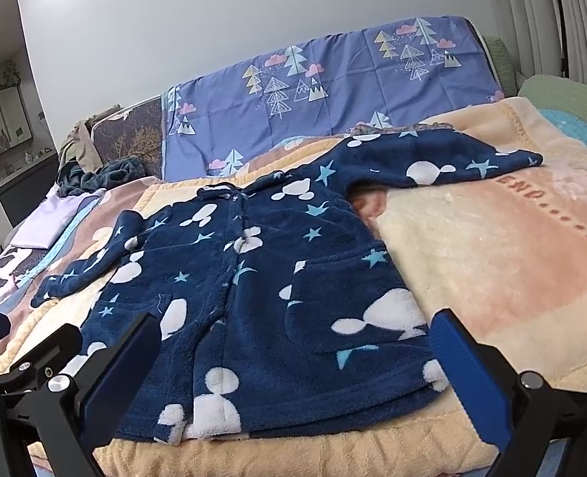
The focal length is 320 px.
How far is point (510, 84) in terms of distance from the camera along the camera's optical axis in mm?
1093

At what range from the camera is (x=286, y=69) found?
3.931ft

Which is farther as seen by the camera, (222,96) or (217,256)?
(222,96)

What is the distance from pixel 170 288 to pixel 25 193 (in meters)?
2.995

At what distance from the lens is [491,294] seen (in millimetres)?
272

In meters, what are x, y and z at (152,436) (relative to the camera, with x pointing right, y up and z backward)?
(-0.119, -0.169, -0.217)

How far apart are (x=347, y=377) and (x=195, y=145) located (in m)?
1.246

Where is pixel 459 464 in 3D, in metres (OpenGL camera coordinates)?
(0.110, -0.155, -0.157)

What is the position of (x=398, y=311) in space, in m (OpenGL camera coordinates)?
(0.093, -0.066, -0.273)

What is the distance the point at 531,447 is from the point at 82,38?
2.081 meters

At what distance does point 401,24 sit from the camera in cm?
109.7

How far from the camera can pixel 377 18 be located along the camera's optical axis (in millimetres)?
1162

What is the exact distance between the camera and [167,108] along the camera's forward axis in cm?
130.6

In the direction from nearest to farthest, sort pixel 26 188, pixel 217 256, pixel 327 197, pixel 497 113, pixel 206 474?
pixel 206 474, pixel 217 256, pixel 327 197, pixel 497 113, pixel 26 188

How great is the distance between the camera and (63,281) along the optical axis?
570 millimetres

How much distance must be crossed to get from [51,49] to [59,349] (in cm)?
212.4

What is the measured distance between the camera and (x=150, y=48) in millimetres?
1294

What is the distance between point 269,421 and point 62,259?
2.640 ft

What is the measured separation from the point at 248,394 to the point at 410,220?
0.983 feet

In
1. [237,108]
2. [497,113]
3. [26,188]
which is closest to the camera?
[497,113]

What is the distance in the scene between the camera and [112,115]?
4.497 ft

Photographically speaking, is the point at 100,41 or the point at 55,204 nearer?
the point at 55,204

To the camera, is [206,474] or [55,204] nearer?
[206,474]
